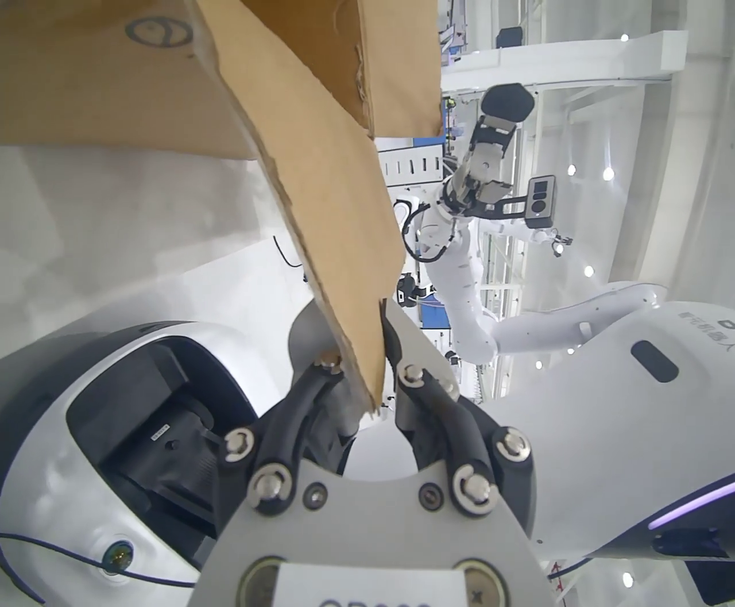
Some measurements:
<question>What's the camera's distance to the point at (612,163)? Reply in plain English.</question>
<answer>About 17.1 feet from the camera.</answer>
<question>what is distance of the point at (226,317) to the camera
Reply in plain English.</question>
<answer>3.6 feet or so.</answer>
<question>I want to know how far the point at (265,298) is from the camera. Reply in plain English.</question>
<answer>Approximately 4.3 feet.</answer>
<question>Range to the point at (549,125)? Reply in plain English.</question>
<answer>Somewhere near 20.0 feet.</answer>
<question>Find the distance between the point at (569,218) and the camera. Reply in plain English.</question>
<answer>20.6 feet or so.</answer>
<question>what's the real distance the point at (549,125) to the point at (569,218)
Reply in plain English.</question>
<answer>Straight line: 7.2 feet.</answer>
